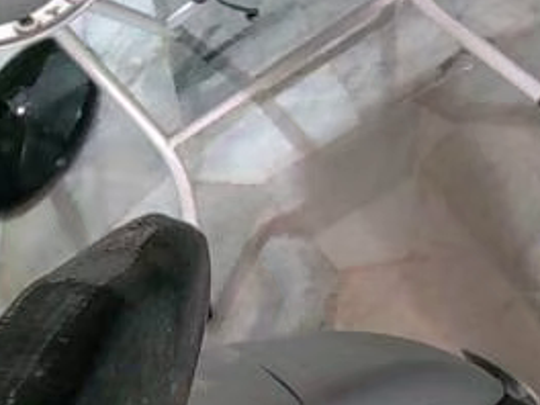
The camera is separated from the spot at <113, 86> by 1.07 m.
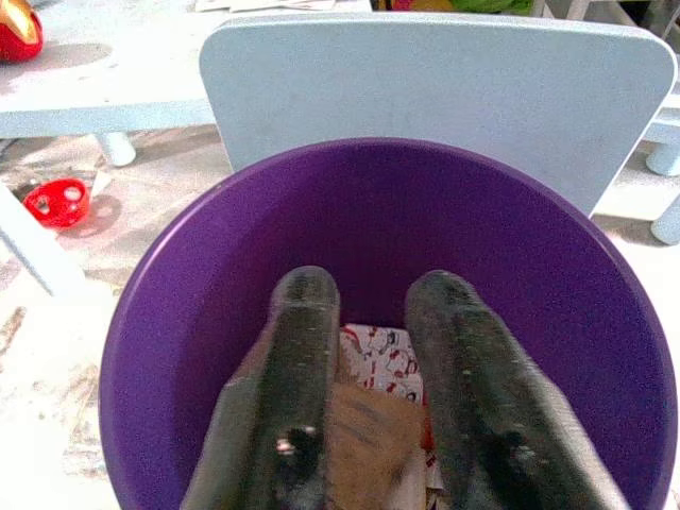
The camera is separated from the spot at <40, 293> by 0.99 m.
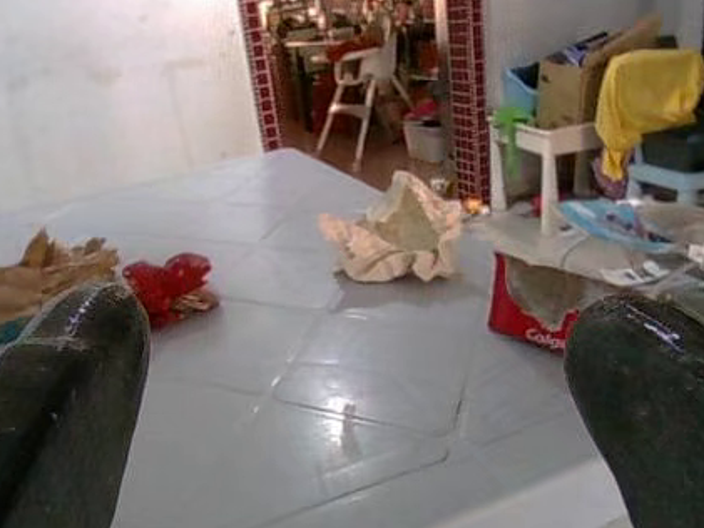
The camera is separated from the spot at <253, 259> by 0.60 m.
